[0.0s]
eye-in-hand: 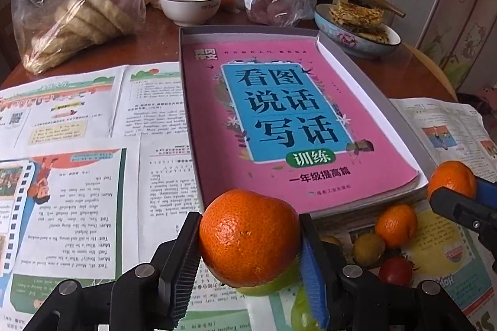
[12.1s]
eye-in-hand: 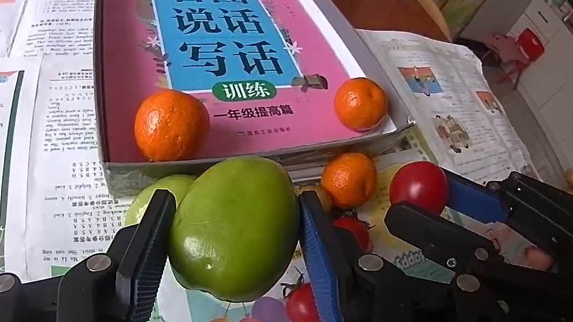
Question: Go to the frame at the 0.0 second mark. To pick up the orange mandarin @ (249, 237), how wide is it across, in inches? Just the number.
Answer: 1.6

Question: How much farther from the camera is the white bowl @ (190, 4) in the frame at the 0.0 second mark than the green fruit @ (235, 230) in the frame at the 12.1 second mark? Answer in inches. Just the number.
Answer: 11.3

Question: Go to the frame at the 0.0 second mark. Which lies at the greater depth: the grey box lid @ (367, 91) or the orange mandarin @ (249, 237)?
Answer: grey box lid

